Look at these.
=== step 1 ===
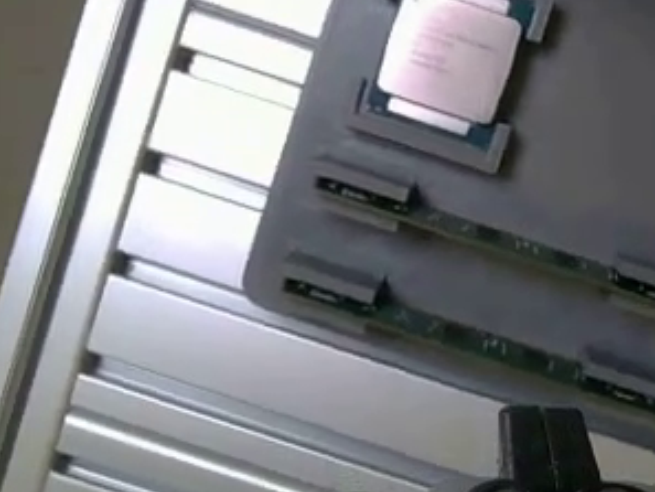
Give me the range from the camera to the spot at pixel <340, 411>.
335 mm

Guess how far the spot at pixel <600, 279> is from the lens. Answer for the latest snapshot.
285 mm

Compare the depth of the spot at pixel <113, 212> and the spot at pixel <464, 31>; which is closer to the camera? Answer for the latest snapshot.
The spot at pixel <464, 31>

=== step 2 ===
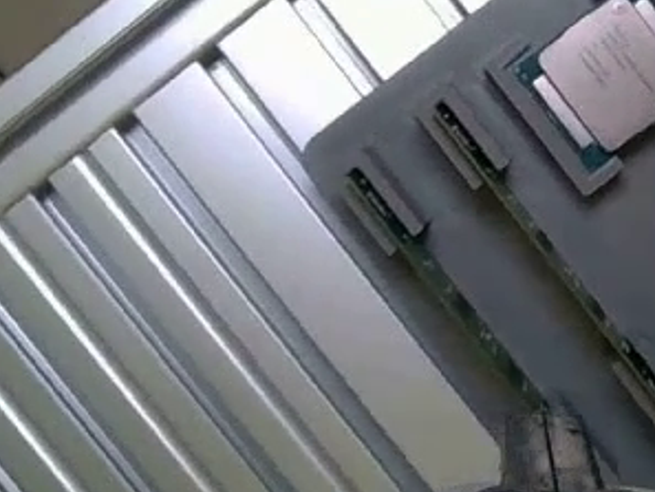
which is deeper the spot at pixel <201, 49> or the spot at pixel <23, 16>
The spot at pixel <23, 16>

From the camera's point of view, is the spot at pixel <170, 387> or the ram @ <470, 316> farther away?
The spot at pixel <170, 387>

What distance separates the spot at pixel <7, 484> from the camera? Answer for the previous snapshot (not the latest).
364 mm

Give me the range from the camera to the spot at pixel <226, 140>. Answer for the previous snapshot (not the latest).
332 mm

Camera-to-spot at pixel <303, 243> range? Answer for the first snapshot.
322 mm

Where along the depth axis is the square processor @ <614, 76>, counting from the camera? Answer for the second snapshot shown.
281 mm

